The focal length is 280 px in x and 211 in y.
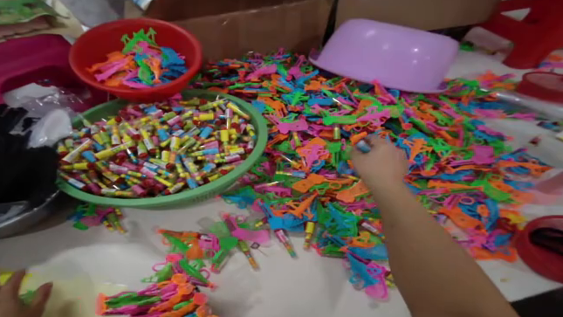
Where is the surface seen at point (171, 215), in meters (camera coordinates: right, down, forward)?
(-0.200, 0.137, 0.460)

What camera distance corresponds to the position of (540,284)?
42.2 cm

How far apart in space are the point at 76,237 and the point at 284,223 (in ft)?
1.207

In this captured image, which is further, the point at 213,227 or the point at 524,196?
the point at 524,196

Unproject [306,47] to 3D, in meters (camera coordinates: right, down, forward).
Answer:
(0.057, -0.389, 0.858)

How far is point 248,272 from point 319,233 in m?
0.142

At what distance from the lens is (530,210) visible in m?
0.519

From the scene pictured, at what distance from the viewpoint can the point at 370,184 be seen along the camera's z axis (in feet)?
1.238

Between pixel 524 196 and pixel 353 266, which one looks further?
pixel 524 196

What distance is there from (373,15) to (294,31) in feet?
0.664

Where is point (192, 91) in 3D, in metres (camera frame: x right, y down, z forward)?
(-0.188, -0.177, 0.587)

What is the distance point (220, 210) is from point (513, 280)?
45.8cm

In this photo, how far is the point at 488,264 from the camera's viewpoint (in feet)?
1.413

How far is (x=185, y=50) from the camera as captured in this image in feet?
1.811

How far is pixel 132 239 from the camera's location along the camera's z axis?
1.372ft

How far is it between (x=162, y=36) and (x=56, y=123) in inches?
11.51

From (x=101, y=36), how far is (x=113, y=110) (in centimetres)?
16.2

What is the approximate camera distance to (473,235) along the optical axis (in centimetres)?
45.5

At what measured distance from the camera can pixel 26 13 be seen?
46.4cm

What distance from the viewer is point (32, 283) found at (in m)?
0.340

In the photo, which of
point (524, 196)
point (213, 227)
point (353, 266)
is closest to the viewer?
point (353, 266)

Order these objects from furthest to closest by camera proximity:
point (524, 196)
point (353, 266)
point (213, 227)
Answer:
point (524, 196)
point (213, 227)
point (353, 266)

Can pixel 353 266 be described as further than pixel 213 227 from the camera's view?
No
